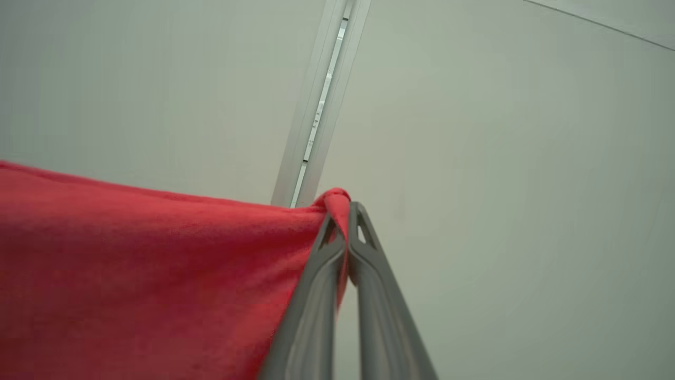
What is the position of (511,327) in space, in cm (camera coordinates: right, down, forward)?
(36.0, 28.8, 52.1)

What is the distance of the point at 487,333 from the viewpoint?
1.711 ft

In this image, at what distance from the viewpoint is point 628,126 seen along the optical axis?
0.515m

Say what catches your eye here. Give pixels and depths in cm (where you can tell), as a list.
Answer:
- metal joint strip [317,116]: 53.6 cm
- garment [132,264]

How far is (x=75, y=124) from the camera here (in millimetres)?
525

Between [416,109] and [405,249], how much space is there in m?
0.284

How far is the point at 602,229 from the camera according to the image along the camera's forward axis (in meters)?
0.517

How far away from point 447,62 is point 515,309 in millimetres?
523

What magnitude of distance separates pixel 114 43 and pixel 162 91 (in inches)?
5.91

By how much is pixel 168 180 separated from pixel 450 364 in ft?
2.252

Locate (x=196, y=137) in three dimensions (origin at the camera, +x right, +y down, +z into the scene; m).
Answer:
(-0.283, -0.101, 0.528)

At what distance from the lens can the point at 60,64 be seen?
1.726ft

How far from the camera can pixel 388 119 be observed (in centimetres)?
53.0

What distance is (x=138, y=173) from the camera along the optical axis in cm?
52.5

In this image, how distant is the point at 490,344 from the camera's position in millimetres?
521
